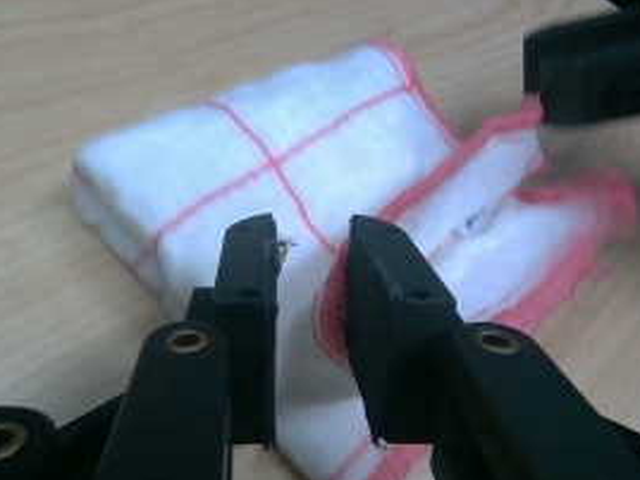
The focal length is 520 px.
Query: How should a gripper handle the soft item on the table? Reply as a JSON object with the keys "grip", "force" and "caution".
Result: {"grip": "pinch a raised edge or fold between the jaws", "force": "light but firm enough to stop slipping", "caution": "move slowly so the fabric doesn't snag or unfold"}
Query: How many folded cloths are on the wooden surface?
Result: Just one.
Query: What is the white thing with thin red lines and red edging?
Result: It is a folded cloth, like a kitchen towel.
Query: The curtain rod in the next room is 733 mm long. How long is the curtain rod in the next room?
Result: The curtain rod is 733 mm long.
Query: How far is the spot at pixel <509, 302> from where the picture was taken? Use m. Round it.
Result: 0.17 metres
